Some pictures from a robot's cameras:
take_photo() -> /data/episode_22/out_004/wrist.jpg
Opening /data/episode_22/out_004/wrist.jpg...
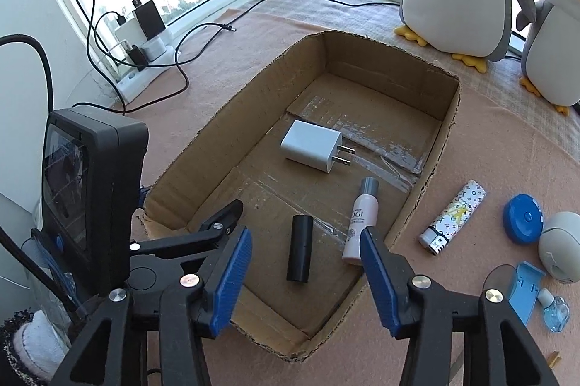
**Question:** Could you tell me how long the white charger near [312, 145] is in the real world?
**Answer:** 6.4 centimetres

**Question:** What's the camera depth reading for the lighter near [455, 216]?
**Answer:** 18.8 centimetres

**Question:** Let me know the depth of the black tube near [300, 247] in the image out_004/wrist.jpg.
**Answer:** 18.7 centimetres

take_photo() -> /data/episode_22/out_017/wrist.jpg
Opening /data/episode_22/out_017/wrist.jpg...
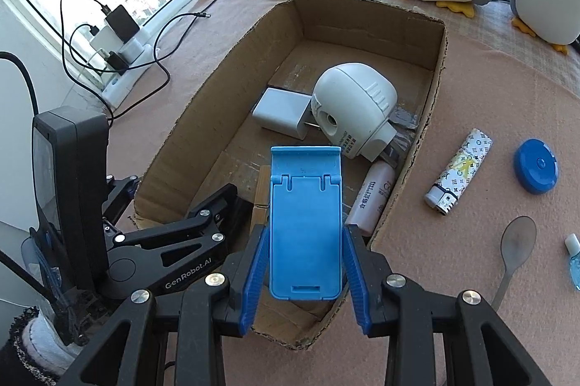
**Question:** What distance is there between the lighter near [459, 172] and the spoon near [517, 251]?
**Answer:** 8.3 centimetres

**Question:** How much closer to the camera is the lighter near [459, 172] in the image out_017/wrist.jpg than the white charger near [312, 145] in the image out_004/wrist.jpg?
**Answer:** 5.0 centimetres

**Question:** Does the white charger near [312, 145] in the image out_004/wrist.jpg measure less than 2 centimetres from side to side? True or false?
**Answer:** false

